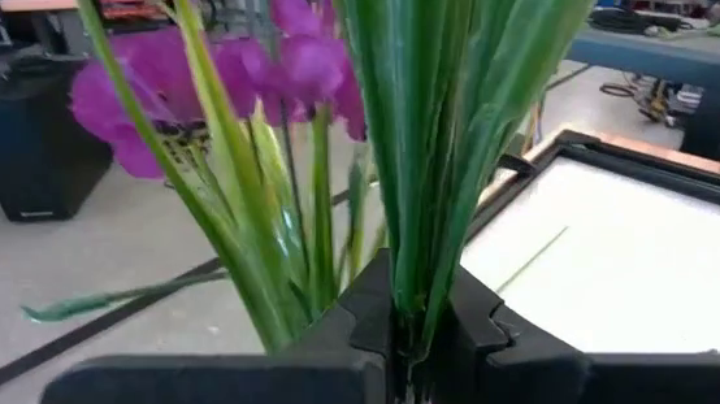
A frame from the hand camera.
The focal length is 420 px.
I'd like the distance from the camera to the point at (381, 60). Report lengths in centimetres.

7.1 centimeters

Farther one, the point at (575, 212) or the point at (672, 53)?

the point at (672, 53)

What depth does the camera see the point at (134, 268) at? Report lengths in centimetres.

168.9 centimeters

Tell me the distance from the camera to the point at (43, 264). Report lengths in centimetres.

168.9 centimeters

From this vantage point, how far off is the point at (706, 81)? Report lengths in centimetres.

76.9 centimeters

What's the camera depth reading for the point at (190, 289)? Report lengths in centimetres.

160.2 centimeters

